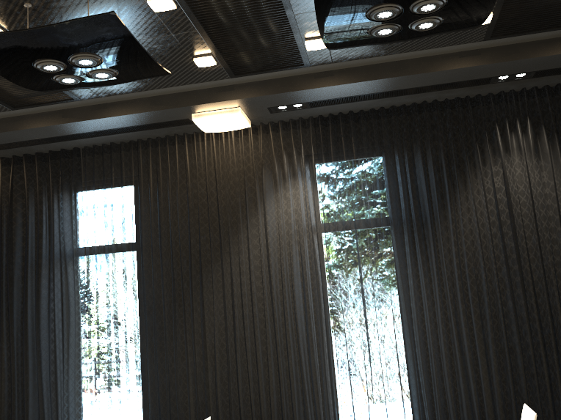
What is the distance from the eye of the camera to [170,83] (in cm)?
600

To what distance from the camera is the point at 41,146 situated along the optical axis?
7.16 metres

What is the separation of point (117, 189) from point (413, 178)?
3.15 m

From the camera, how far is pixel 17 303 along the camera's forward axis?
7032 millimetres

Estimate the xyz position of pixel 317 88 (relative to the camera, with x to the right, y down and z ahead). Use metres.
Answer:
(0.34, -1.13, 6.05)

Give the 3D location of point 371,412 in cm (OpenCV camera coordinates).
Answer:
(85, 190, 622)

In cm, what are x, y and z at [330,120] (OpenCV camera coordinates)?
(52, -92, 672)

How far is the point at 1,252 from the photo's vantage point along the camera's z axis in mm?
7091

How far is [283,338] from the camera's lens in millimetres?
6586

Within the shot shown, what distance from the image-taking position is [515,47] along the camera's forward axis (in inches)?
229

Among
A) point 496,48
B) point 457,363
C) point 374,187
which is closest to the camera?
point 496,48

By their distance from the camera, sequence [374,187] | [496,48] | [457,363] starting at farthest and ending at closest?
1. [374,187]
2. [457,363]
3. [496,48]

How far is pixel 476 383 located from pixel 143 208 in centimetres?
375

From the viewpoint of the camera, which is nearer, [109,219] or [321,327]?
[321,327]

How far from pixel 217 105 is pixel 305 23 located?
5.19ft

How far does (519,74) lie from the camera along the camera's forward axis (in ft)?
20.4

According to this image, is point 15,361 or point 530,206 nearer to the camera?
point 530,206

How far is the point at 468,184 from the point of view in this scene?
646 cm

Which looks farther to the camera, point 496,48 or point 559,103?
point 559,103

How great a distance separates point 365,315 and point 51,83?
3.59m

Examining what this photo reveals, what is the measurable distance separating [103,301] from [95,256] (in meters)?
0.49

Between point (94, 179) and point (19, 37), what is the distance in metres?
3.17

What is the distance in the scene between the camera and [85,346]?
22.5 feet
